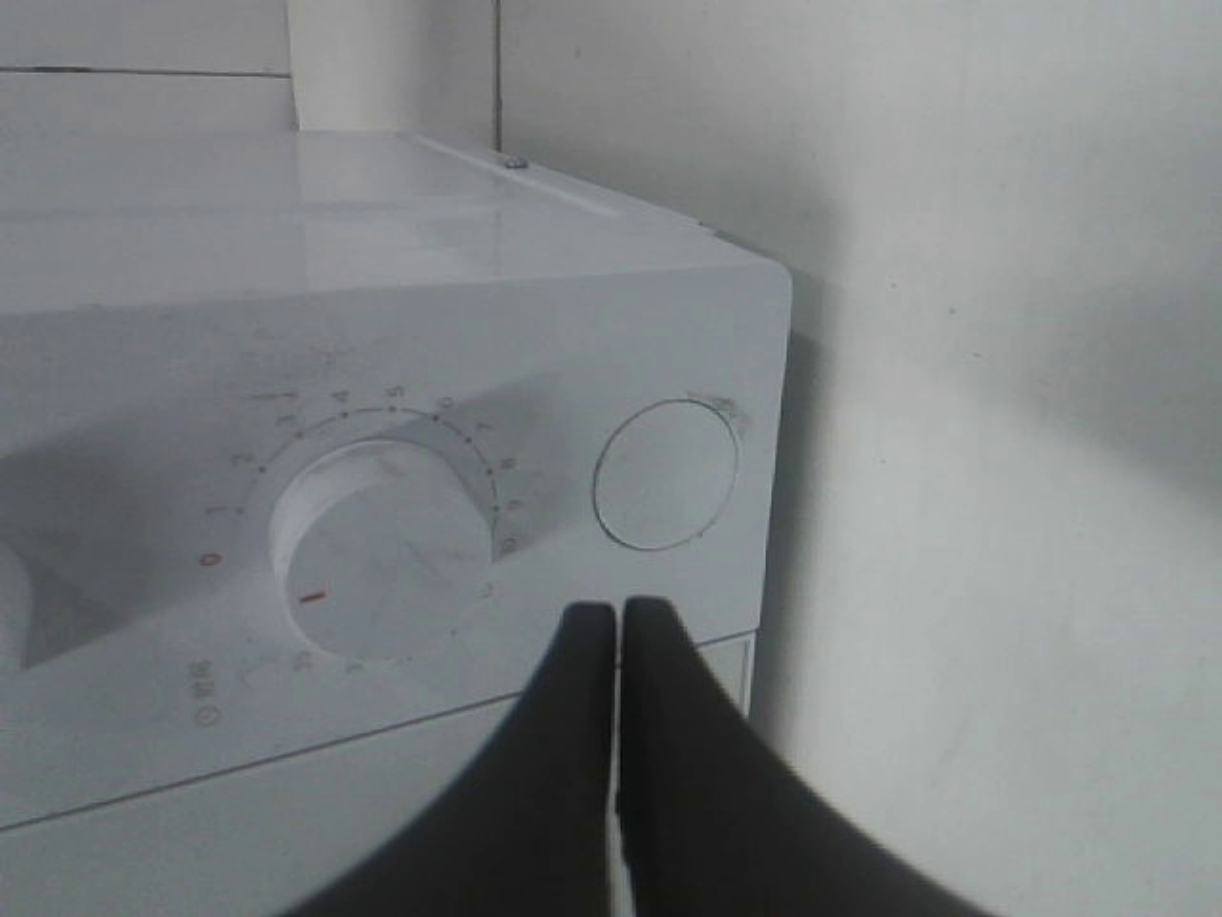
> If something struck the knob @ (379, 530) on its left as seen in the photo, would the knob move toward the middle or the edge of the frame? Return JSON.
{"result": "the middle"}
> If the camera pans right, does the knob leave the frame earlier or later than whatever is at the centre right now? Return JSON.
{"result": "earlier"}
